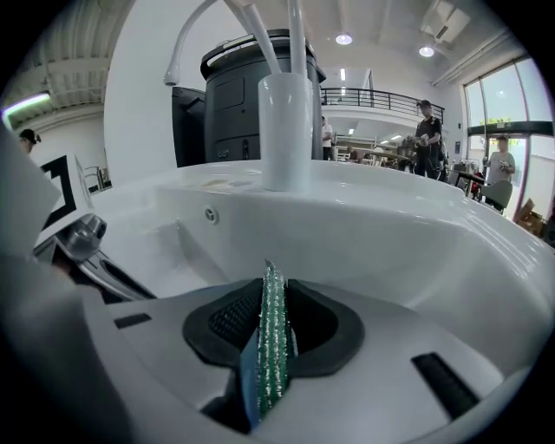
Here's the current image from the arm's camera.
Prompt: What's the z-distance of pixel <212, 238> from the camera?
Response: 18.0 cm.

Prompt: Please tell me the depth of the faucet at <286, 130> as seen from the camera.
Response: 10.5 cm.

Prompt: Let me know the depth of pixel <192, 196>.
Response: 17.9 cm.

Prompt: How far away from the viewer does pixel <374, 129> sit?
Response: 371.0 cm.

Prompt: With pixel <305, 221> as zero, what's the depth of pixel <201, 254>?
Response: 8.7 cm.

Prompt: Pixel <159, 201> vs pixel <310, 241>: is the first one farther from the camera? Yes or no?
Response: Yes.

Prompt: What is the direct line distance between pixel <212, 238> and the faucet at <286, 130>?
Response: 16.9 cm.

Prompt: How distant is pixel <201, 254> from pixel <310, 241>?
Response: 18.8 cm.

